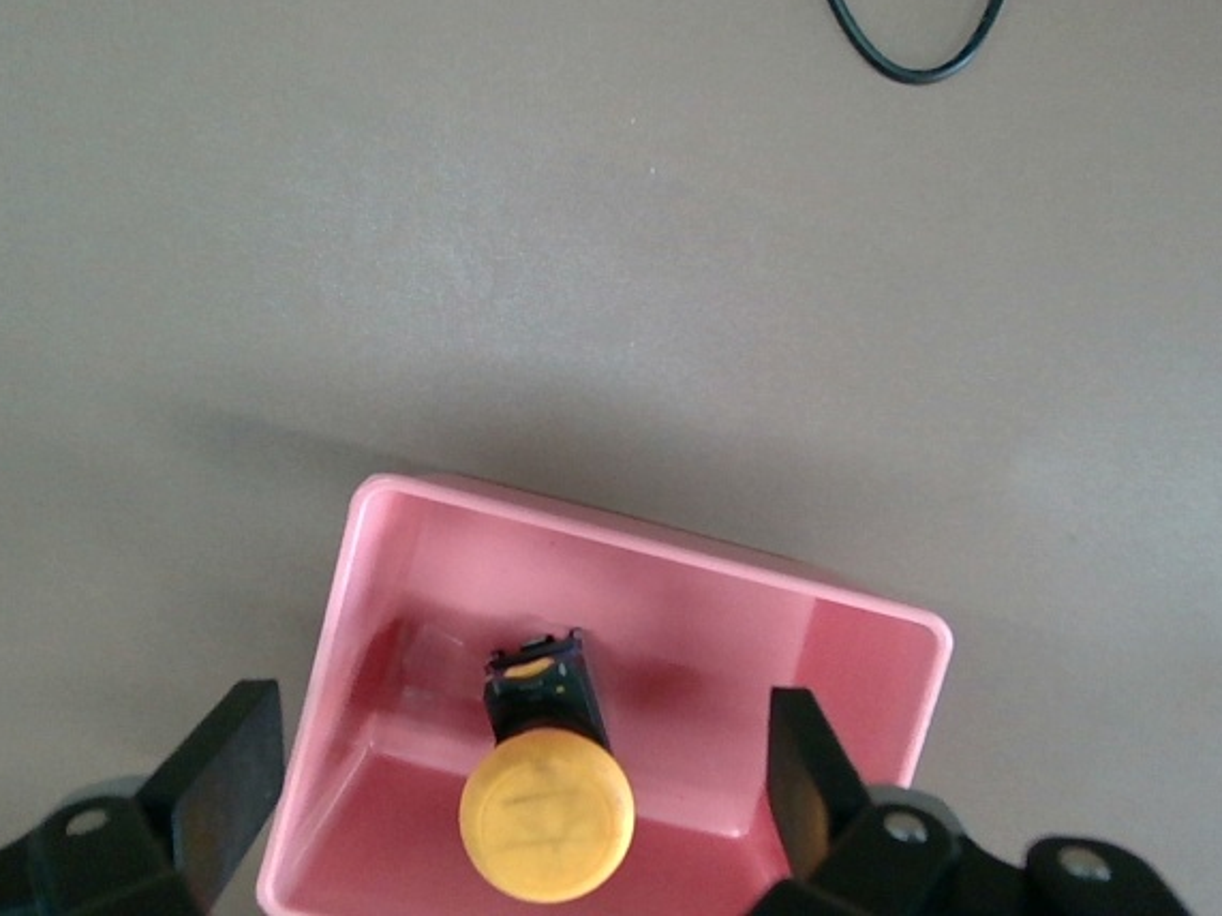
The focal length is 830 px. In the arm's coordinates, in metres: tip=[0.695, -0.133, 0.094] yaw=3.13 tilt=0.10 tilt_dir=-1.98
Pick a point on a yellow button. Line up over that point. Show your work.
Yellow button: pixel (546, 807)
Spot straight below the gripper: (538, 590)
Gap right in the image ≈ 0.002 m
Gap up in the image ≈ -0.029 m
Image right, in the arm's axes = (cos(yaw), sin(yaw)) = (cos(3.13), sin(3.13)) = (-1.000, 0.012)
Image up, in the arm's axes = (-sin(yaw), cos(yaw)) = (-0.012, -1.000)
Move = gap right × image right + gap up × image up = 0.002 × (-1.000, 0.012) + (-0.029) × (-0.012, -1.000) = (-0.002, 0.029) m
Goal = tip + move = (0.695, -0.133) + (-0.002, 0.029) = (0.693, -0.104) m
Distance to move = √((-0.002)² + 0.029²) = 0.029 m
Lined up before moving (within 0.02 m)? 0.029 ≥ 0.02, so no
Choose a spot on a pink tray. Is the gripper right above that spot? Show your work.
Pink tray: pixel (456, 568)
Spot straight below the gripper: (538, 590)
Gap right in the image ≈ -0.025 m
Gap up in the image ≈ 0.008 m
Image right, in the arm's axes = (cos(yaw), sin(yaw)) = (cos(3.13), sin(3.13)) = (-1.000, 0.012)
Image up, in the arm's axes = (-sin(yaw), cos(yaw)) = (-0.012, -1.000)
Move = gap right × image right + gap up × image up = -0.025 × (-1.000, 0.012) + 0.008 × (-0.012, -1.000) = (0.025, -0.008) m
Goal = tip + move = (0.695, -0.133) + (0.025, -0.008) = (0.720, -0.141) m
Distance to move = √(0.025² + (-0.008)²) = 0.026 m
Lined up (within 0.02 m)? 0.026 ≥ 0.02, so no
